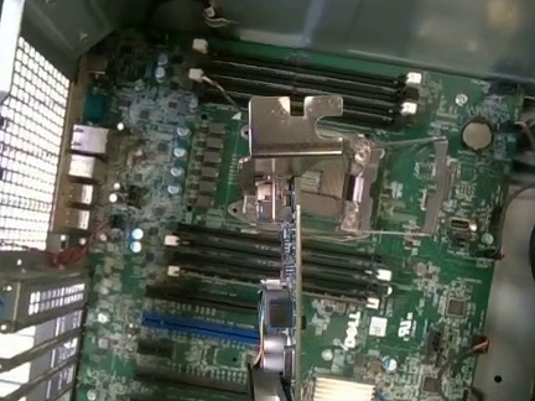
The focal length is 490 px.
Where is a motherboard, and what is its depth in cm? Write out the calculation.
Location: (401, 233)
Endpoints: (90, 247), (490, 276)
Apparent size = √((490 - 90)² + (276 - 247)²) = 401 px
Real size ≈ 28.7 cm
Distance = focal length · real size / apparent size = 490 · 28.7 / 401 = 35.1 cm
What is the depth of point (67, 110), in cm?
31.3
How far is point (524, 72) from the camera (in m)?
0.323
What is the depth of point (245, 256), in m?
0.347
